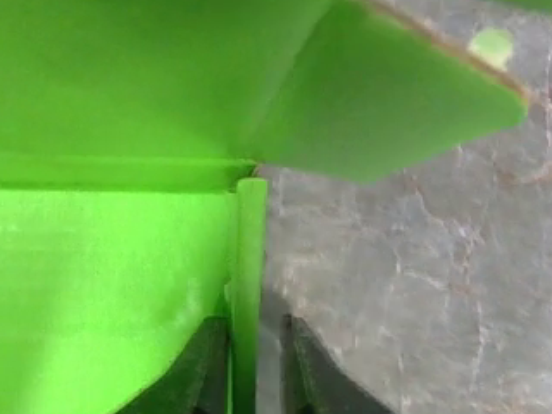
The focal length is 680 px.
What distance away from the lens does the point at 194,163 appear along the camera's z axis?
141 millimetres

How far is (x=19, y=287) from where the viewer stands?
0.148m

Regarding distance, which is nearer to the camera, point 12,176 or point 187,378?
point 187,378

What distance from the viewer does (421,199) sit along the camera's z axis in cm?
15.9

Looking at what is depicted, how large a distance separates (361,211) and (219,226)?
33mm

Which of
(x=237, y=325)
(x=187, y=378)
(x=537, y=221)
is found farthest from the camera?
(x=537, y=221)

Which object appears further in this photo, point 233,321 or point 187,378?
point 233,321

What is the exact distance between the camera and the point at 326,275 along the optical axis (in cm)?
15.6

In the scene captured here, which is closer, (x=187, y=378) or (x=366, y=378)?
(x=187, y=378)

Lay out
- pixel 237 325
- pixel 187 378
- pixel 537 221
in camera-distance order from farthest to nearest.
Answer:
1. pixel 537 221
2. pixel 237 325
3. pixel 187 378

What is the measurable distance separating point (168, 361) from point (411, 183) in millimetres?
70

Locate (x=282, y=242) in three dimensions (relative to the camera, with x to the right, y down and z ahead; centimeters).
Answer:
(0.1, 0.8, 15.4)

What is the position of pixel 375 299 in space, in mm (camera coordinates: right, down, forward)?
(23, 22, 158)

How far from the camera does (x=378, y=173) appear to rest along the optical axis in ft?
0.507

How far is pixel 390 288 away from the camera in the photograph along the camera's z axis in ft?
0.519

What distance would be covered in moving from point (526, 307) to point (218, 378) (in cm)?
8.8

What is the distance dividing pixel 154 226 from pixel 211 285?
0.73 inches

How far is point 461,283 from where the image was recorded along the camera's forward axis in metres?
0.161

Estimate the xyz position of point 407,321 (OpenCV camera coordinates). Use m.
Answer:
(0.031, 0.027, 0.159)

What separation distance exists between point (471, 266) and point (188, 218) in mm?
68

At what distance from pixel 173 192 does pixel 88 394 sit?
0.166 ft

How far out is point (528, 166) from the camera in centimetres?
16.2

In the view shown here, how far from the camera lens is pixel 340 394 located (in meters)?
0.100
